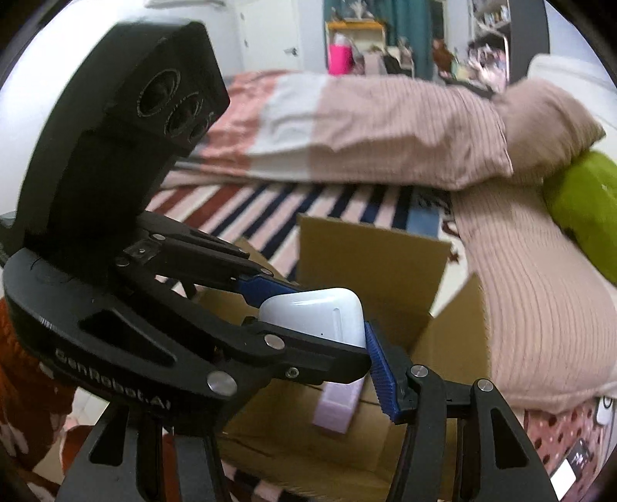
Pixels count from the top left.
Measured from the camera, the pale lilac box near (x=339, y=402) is 21.3 centimeters away.
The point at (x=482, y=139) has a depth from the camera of 29.0 centimeters.
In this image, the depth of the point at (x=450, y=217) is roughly 44.0 centimeters.
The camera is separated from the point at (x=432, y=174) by 40.2 centimeters.
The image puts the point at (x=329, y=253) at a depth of 20.7 centimeters.
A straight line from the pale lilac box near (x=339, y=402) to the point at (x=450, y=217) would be 43.2 centimeters long.
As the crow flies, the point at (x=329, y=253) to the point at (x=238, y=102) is 62.8 centimeters.
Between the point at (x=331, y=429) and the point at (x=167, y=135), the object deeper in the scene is the point at (x=331, y=429).
